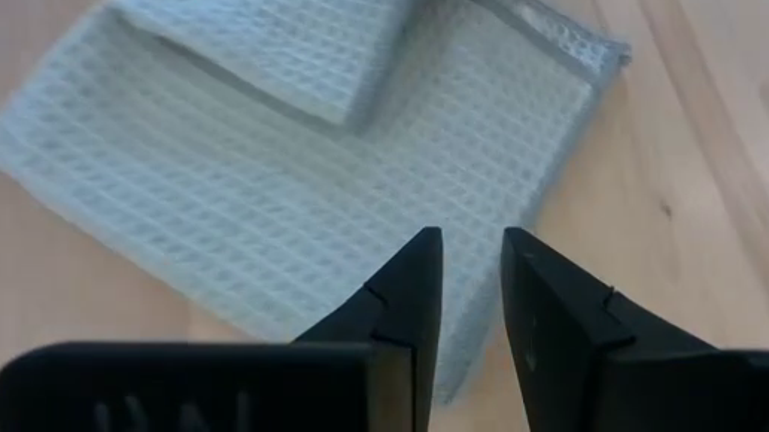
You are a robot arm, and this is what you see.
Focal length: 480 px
Q: Specify the displacement of the fingertips to the grey cloth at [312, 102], resolved along the gripper's left-right, up-down and forward-back axes. Use inches. No need to be exact. Reply in plain English.
A: Roughly 2 in left, 0 in up and 4 in forward.
